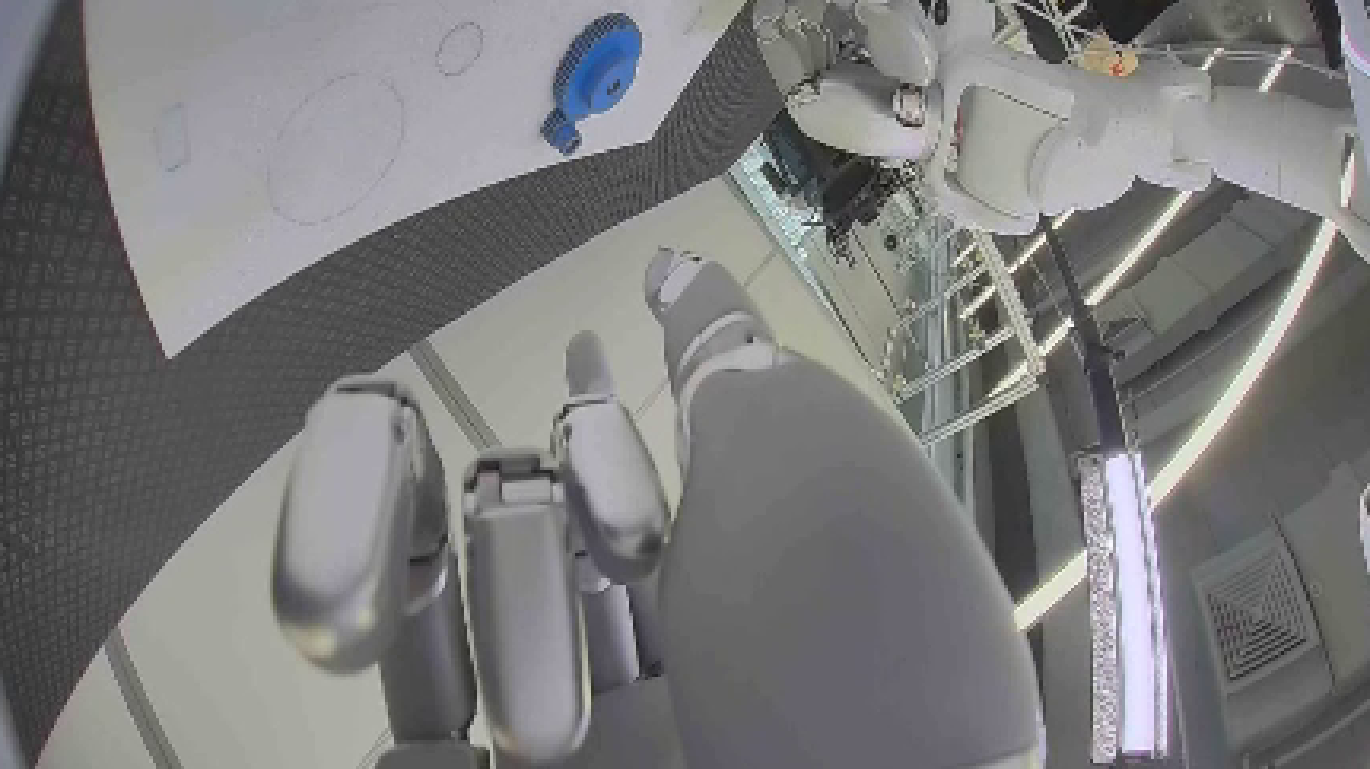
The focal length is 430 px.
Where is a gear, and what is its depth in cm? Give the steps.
Location: (599, 68)
Edge pixels: (553, 144), (628, 19)
Size in the image = √((628 − 553)² + (144 − 19)²) = 146 px
True size ≈ 7.5 cm
Distance from the camera = focal length × true size ÷ size in the image = 430 × 7.5 ÷ 146 = 22.1 cm
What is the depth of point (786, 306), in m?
1.32
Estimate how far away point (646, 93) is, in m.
0.30
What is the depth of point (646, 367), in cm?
120.7
